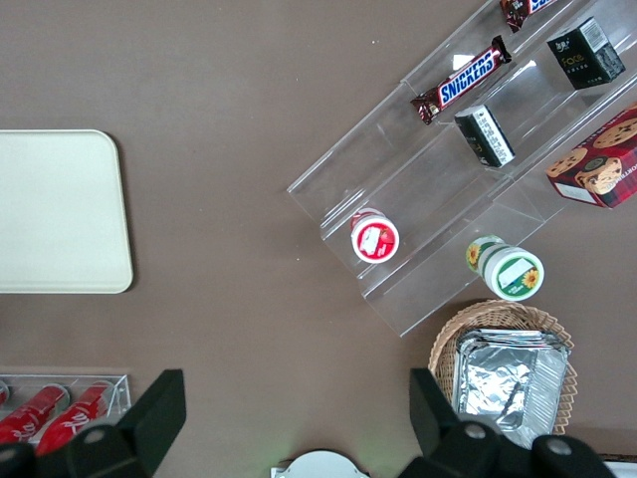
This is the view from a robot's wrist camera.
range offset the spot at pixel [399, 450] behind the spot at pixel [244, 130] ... 13.2 centimetres.
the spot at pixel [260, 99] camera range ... 56.1 centimetres.
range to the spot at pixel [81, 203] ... 60.7 centimetres.
